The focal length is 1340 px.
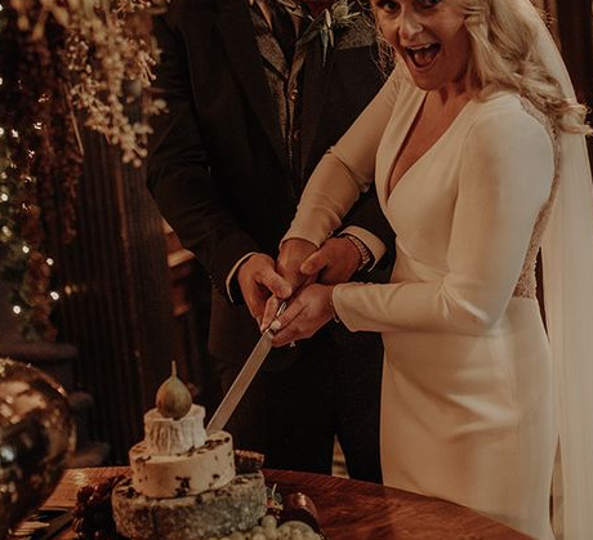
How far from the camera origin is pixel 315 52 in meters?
2.89

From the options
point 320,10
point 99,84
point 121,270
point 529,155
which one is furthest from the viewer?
point 121,270

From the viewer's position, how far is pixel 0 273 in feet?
14.9

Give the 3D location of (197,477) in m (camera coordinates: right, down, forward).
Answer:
(-0.12, 0.25, 1.65)

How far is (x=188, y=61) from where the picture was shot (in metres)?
2.96

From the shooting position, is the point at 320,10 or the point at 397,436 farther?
the point at 320,10

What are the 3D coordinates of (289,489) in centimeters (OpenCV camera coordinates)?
(-1, 34, 208)

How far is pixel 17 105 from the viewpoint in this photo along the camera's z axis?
1.52 metres

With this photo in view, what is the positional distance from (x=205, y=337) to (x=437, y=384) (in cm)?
265

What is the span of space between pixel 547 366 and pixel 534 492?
22 cm

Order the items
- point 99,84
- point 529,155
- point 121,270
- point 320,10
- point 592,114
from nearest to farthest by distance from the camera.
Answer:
point 99,84, point 529,155, point 320,10, point 121,270, point 592,114

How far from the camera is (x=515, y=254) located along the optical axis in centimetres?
214

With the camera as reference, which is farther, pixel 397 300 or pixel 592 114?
pixel 592 114

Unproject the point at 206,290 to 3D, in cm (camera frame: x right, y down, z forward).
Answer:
(-33, 8, 495)

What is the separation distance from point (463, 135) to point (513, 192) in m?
0.14

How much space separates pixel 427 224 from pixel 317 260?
261mm

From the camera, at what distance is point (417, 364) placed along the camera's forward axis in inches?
91.9

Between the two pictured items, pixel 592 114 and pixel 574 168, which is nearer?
pixel 574 168

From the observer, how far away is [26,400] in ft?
4.90

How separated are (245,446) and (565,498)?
80cm

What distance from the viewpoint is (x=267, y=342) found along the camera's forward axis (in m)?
2.26

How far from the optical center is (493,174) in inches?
83.5

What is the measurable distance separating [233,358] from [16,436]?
1.51m
